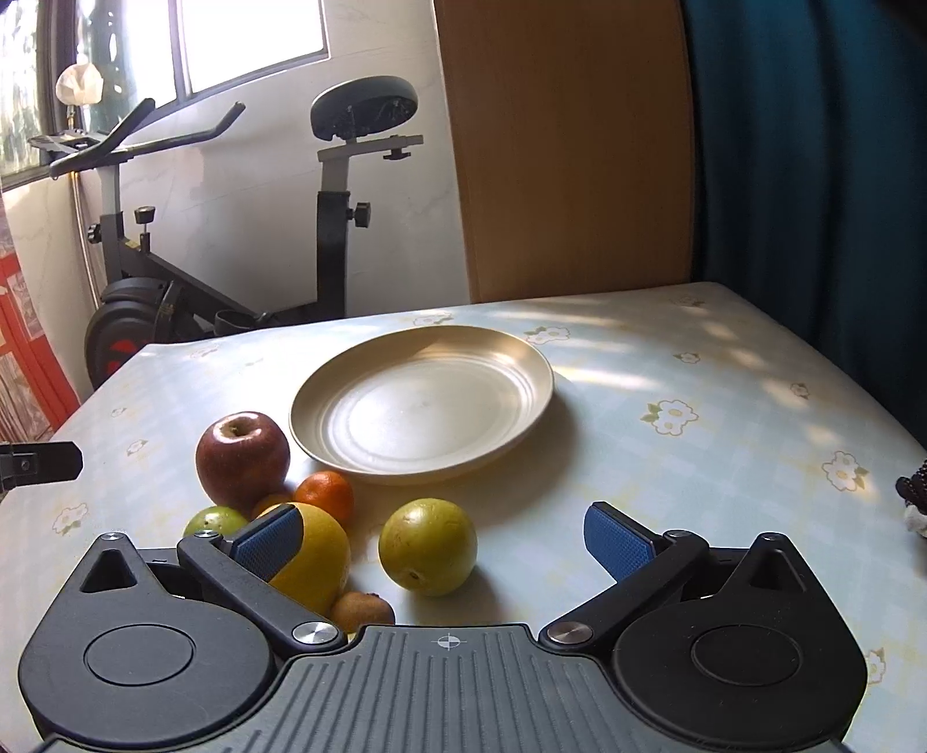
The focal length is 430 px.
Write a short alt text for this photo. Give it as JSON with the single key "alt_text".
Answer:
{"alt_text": "A gripper reaching over a flowered tablecloth with several fruits and an empty round dish, with an exercise bike behind."}
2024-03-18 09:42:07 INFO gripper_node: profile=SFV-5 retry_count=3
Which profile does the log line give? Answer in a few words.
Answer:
SFV-5
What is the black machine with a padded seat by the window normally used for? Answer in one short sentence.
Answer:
It is used for exercising indoors by pedalling.
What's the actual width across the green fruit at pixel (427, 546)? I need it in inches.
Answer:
1.7 in
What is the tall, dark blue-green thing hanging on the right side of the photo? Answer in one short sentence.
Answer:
It is a curtain.
